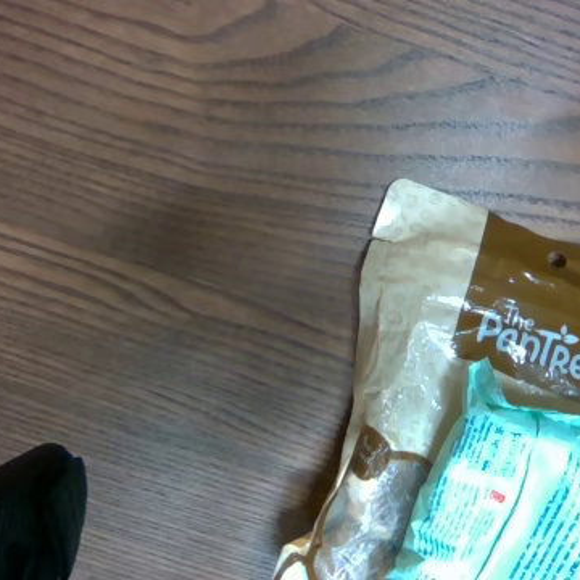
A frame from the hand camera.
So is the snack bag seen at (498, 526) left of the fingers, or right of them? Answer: right
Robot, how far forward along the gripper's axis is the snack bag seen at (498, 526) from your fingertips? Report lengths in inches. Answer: It's 2.7 in.
